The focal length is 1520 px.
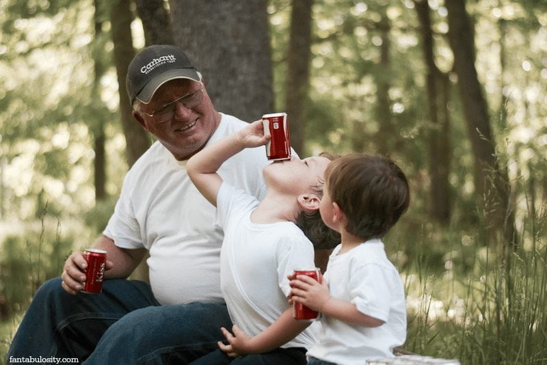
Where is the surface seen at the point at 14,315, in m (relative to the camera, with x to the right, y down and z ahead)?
(-1.67, 0.85, 9.78)

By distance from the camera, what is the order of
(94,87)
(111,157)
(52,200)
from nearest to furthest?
1. (94,87)
2. (52,200)
3. (111,157)

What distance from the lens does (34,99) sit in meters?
19.9

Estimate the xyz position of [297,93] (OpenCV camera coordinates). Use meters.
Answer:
(0.26, -0.94, 16.04)

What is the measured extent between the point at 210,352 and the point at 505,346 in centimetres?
136

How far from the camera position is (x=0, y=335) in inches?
480

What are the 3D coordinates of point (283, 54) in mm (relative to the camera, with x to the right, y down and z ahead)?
(133, -1725, 20471)

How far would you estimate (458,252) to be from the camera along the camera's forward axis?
51.5 ft

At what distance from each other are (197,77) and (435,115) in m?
16.2

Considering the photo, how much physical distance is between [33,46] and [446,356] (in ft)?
33.9

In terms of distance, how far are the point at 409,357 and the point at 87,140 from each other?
16.0 meters

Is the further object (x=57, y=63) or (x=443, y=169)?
(x=443, y=169)

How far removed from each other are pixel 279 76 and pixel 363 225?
53.1ft

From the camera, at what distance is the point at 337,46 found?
71.0ft

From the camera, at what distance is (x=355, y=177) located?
4818mm

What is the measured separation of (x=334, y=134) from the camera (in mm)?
20735

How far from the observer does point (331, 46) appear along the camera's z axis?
22.4 metres

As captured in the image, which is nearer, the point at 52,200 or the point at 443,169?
the point at 443,169

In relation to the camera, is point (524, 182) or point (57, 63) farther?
point (57, 63)

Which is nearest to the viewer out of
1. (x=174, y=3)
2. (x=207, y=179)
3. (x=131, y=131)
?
(x=207, y=179)

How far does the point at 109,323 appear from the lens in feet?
22.6

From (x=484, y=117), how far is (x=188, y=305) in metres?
10.4

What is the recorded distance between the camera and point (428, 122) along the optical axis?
18901mm
